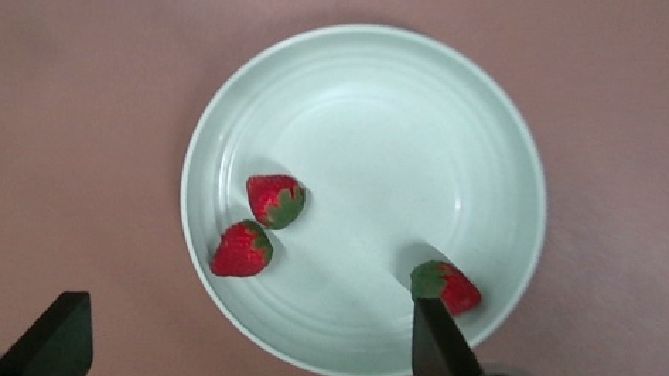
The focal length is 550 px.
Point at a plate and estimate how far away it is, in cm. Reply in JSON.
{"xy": [396, 129], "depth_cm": 31.3}
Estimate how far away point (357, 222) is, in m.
0.323
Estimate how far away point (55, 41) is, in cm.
34.2
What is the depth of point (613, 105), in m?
0.300
